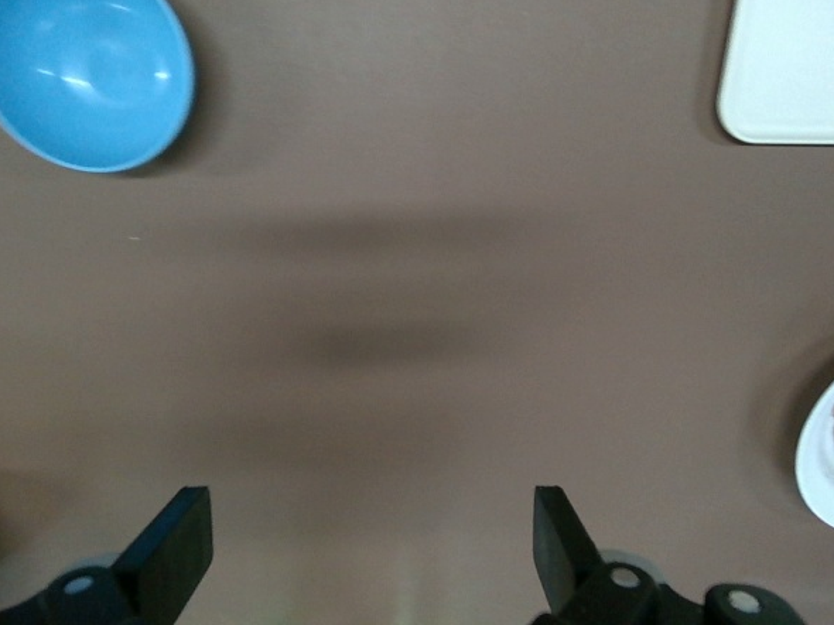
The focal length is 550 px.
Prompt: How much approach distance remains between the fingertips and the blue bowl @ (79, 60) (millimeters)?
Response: 228 millimeters.

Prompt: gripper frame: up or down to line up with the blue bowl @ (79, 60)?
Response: Up.

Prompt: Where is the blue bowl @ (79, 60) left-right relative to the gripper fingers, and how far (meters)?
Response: Left: 0.217 meters.

